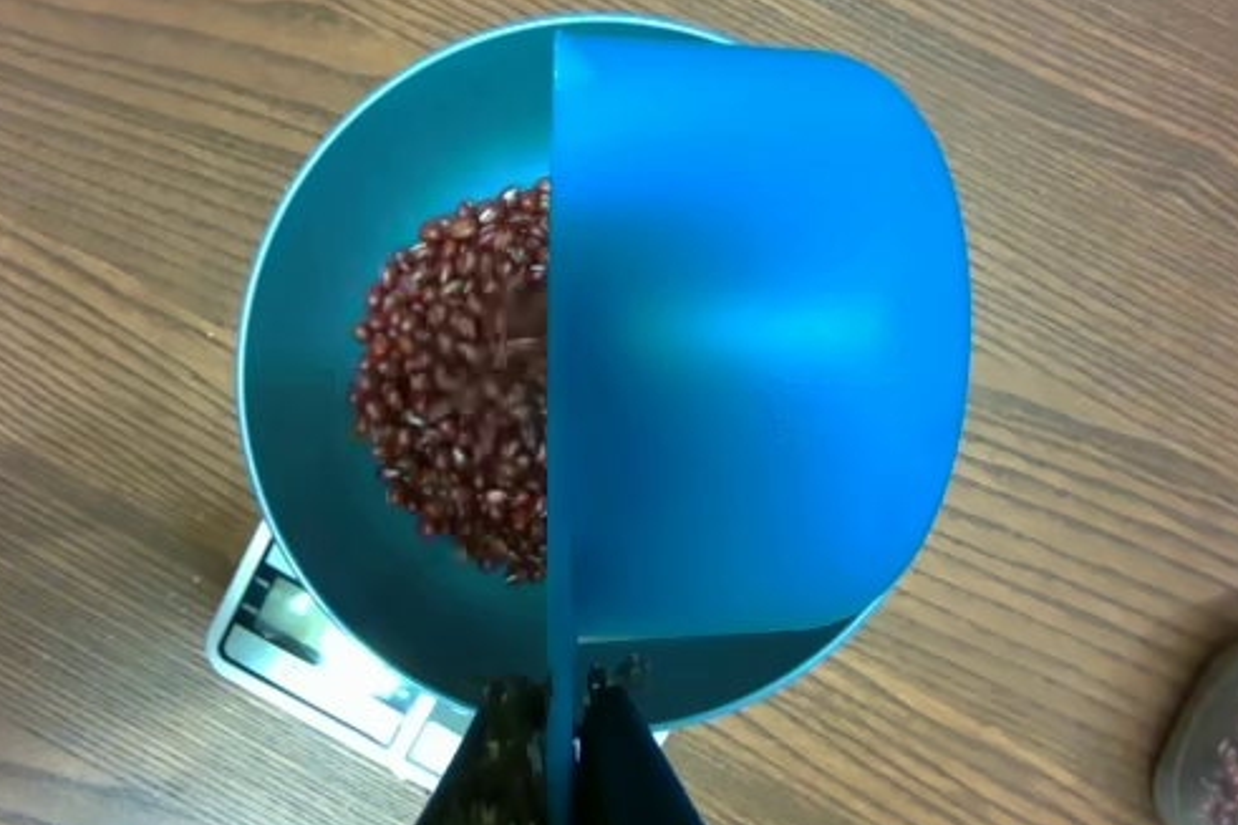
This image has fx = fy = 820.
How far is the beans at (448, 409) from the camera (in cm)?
23.4
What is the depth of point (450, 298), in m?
0.229
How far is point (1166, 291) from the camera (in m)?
0.288
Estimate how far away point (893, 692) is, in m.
0.291
